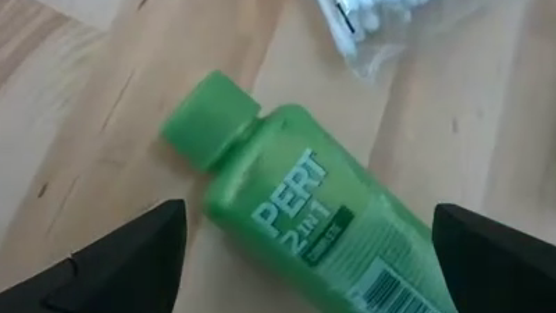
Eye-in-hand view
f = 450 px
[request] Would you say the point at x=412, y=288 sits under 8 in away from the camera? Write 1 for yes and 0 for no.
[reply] 1
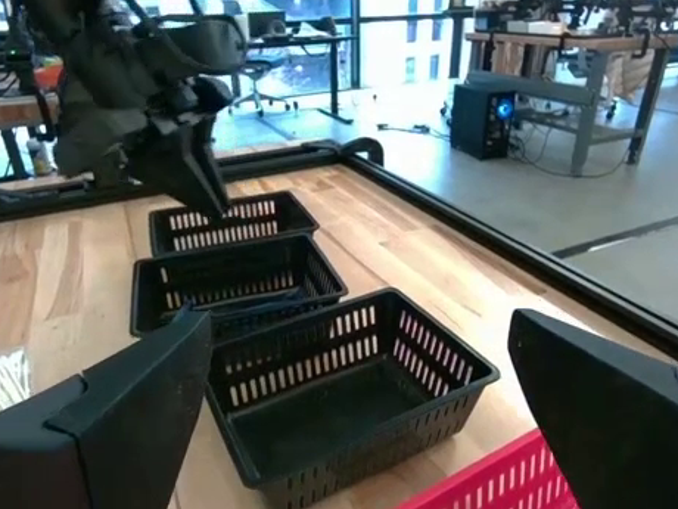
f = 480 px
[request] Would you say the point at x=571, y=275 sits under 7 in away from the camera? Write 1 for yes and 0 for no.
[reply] 0
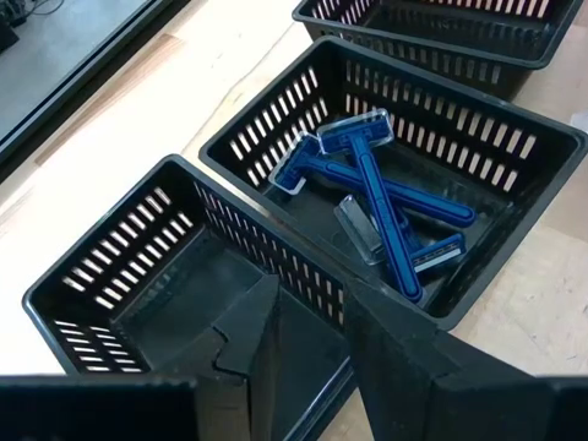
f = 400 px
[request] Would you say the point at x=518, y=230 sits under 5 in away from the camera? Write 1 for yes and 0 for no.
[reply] 0
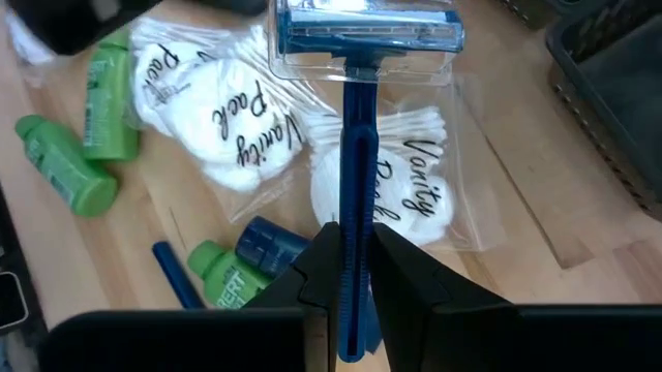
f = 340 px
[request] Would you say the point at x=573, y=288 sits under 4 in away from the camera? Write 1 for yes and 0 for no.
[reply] 0
